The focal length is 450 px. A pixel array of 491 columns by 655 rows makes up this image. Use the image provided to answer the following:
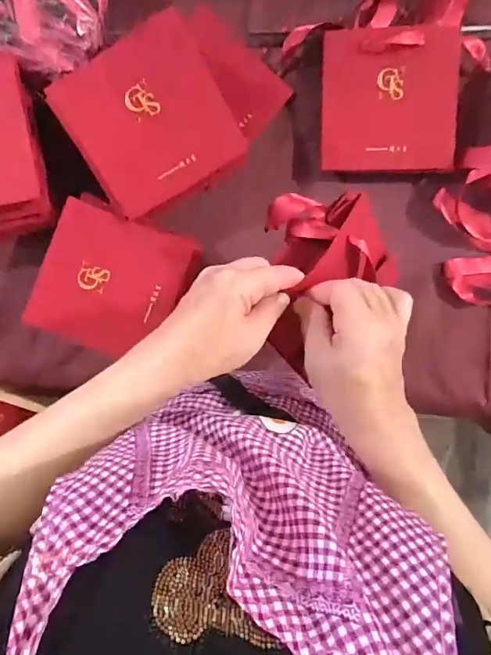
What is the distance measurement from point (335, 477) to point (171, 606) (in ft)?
0.44

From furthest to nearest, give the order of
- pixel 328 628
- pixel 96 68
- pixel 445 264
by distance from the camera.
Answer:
pixel 445 264 > pixel 96 68 > pixel 328 628

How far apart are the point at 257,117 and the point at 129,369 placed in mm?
338

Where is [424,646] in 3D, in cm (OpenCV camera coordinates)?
(7.7, 13.7, 19.2)

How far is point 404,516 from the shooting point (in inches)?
9.88

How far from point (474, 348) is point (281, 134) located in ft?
1.07

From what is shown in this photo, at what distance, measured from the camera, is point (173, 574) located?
0.20 metres

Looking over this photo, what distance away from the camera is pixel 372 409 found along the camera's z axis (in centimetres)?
31.3

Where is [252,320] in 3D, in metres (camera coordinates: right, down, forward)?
(0.005, -0.005, 0.312)

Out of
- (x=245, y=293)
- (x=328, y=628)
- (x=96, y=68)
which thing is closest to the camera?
(x=328, y=628)

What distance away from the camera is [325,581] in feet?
0.67

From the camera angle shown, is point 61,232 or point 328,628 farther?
point 61,232

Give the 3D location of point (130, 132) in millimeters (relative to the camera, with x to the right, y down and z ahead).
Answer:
(-111, -188, 431)

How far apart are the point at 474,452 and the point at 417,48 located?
1168 millimetres

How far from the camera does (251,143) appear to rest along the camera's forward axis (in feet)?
1.64

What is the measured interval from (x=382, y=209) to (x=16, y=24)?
41.7cm

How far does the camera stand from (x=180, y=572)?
7.95 inches

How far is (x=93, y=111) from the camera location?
422 mm

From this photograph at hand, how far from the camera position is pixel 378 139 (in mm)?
485

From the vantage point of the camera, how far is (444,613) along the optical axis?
0.663 feet

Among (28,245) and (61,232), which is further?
(28,245)

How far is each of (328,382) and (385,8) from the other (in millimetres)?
418

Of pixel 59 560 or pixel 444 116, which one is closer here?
pixel 59 560
